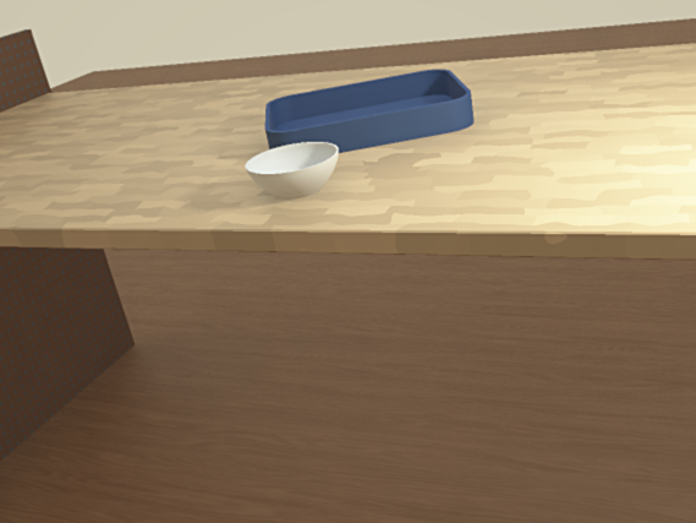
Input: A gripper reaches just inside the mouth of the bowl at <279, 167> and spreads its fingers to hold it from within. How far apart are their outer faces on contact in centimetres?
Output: 11.8
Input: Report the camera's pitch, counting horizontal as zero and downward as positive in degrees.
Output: 24
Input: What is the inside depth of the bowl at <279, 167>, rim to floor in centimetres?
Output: 4.1
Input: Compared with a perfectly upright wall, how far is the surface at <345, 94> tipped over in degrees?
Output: 0
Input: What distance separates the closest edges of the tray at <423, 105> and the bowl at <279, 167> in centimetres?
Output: 7.3
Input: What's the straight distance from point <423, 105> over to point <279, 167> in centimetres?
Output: 23.8
